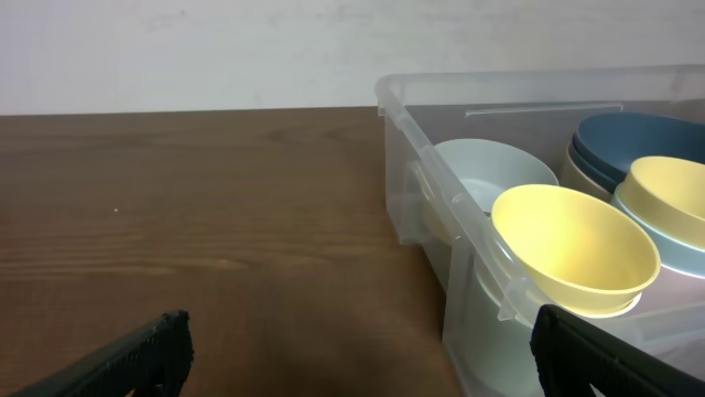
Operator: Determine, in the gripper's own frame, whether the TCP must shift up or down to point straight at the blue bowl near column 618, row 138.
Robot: Down.
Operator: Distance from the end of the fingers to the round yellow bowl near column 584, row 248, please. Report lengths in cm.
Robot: 16.6 centimetres.
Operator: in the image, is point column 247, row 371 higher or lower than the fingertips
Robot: Lower.
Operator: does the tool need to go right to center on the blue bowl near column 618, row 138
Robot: Yep.
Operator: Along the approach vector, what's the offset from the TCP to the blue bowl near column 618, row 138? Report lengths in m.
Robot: 0.300 metres.
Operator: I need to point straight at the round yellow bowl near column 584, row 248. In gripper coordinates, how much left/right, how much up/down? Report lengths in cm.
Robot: Right by 12.9 centimetres, down by 4.0 centimetres.
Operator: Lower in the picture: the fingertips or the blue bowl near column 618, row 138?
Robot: The fingertips.
